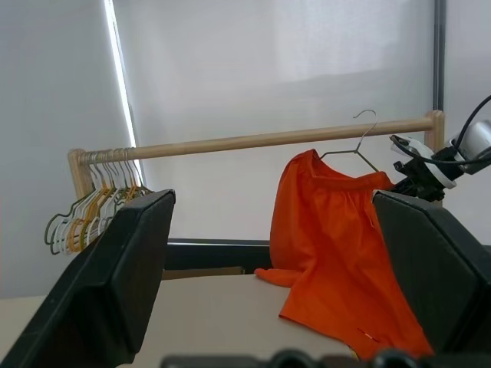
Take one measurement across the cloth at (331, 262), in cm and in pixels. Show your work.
Actual size ≈ 35.8 cm
Edges: (304, 151), (352, 347)
Apparent size = √((352 − 304)² + (347 − 151)²) = 202 px
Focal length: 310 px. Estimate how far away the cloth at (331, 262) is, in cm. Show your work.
Distance = focal length × actual size / apparent size = 310 × 35.8 / 202 = 54.9 cm
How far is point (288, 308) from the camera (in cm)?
54.3
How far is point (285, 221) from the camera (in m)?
0.652
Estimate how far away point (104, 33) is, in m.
1.274
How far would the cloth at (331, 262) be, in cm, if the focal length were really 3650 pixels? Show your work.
Distance = focal length × actual size / apparent size = 3650 × 35.8 / 202 = 646.9 cm
